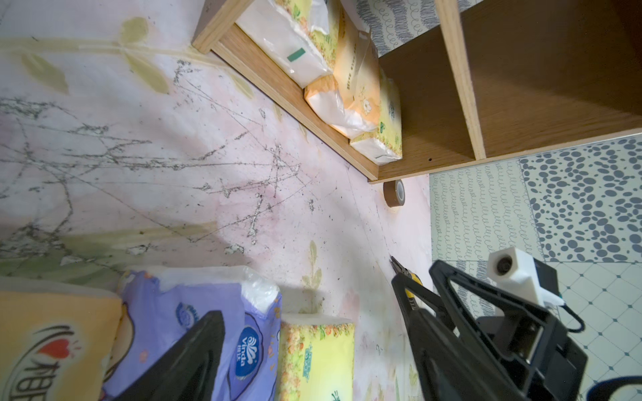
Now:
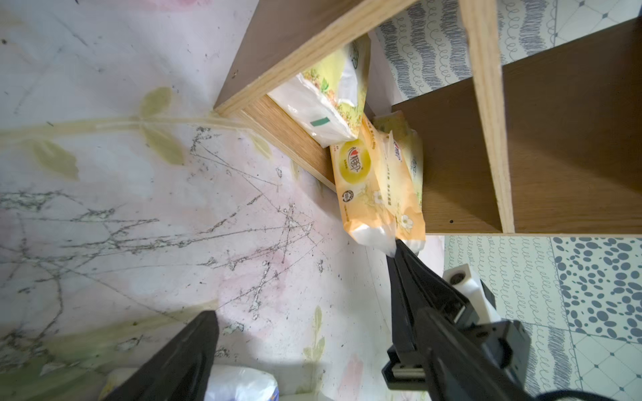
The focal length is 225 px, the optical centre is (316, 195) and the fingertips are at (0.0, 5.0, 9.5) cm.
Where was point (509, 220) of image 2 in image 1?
[480, 146]
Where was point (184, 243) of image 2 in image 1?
[179, 167]
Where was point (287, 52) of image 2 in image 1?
out of view
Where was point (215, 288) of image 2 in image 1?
[212, 211]
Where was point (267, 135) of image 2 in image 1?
[247, 72]
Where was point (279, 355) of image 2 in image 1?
[280, 279]
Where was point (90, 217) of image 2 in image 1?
[86, 131]
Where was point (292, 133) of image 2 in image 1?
[270, 71]
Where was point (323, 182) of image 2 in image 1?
[306, 126]
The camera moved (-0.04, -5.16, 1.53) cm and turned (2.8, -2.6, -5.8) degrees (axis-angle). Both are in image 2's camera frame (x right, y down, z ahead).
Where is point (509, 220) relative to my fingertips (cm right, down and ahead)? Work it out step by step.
Match in image 1: (480, 146)
Lens distortion: small, but non-square pixels can throw off triangulation
Estimated depth ≈ 24.7 cm
Right of the camera = (x - centre x) · depth / focal length = (509 - 316) · 24.7 / 225 = 21.2 cm
Down from the camera = (y - centre y) · depth / focal length = (220 - 195) · 24.7 / 225 = 2.7 cm
From the fingertips = (right, down, depth) - fingertips = (21.2, 2.7, 24.7) - (0.0, 5.0, 9.5) = (21.2, -2.3, 15.2) cm
Between the fingers? no
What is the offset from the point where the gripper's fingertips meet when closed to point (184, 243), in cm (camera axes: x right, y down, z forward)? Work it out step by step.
Match in image 1: (179, 167)
Lens distortion: small
With the camera's turn undone = (179, 167) rotated by (-2.8, 2.6, 5.8) degrees = (196, 166)
Shift in y = 166 - 243 = -77 px
Pixels from centre = 166 - 195 = -29 px
Depth = (focal length · move down - pixels from centre · move ahead) / shift = (225 · (-5.16) - (-29) · 1.53) / (-77) = (-1161 - (-44.37)) / (-77) = -1116.63 / (-77) = 14.5 cm
Right of the camera ≈ -8.5 cm
Down from the camera ≈ 2.9 cm
From the fingertips = (right, down, depth) - fingertips = (-8.5, 2.9, 14.5) - (0.0, 5.0, 9.5) = (-8.5, -2.1, 5.0) cm
Between the fingers? no
